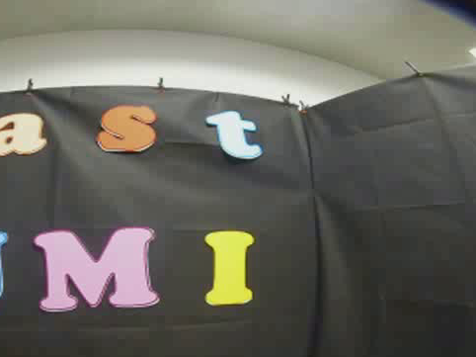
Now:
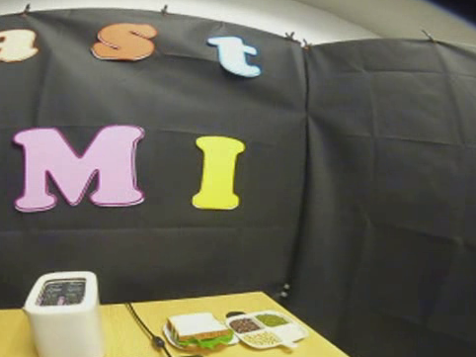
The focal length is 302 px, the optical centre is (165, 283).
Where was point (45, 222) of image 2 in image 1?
[69, 320]
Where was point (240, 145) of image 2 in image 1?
[249, 238]
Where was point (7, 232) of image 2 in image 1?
[34, 328]
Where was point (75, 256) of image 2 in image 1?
[97, 351]
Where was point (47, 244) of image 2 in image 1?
[71, 340]
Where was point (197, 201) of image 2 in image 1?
[210, 298]
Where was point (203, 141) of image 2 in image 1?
[213, 238]
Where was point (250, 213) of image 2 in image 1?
[264, 305]
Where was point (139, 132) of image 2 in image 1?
[150, 233]
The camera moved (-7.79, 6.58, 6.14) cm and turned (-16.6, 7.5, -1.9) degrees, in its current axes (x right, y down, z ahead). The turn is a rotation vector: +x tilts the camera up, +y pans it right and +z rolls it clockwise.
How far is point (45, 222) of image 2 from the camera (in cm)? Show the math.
Match in image 1: (69, 320)
Lens distortion: too large to triangulate
Depth ≈ 82.1 cm
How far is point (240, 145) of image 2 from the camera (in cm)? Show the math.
Match in image 1: (249, 238)
Lens distortion: too large to triangulate
Depth ≈ 88.7 cm
